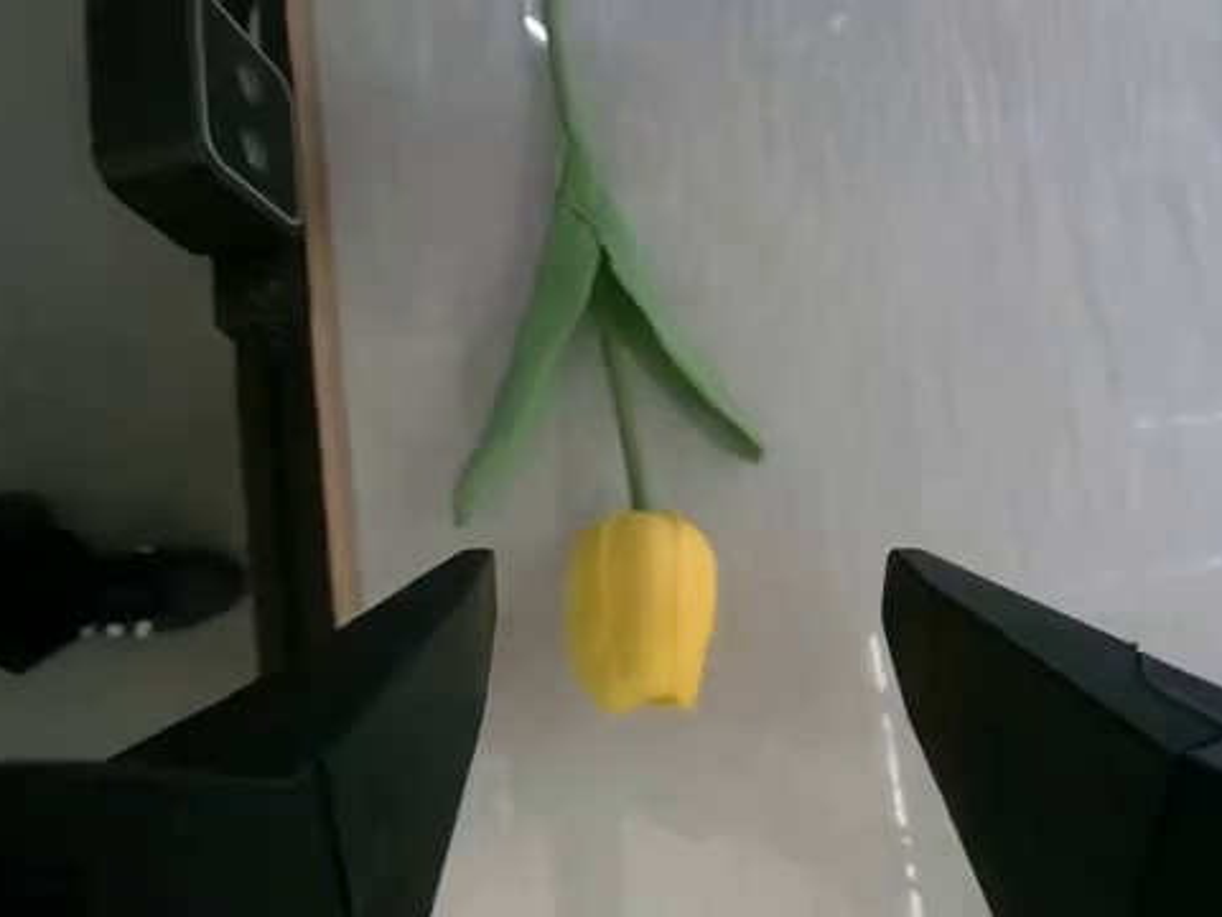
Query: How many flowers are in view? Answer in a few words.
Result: just one
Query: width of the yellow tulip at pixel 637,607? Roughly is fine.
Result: I'd estimate 0.03 meters.
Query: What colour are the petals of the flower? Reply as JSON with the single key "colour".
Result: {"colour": "yellow"}
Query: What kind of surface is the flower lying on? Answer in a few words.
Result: a shiny, pale tabletop
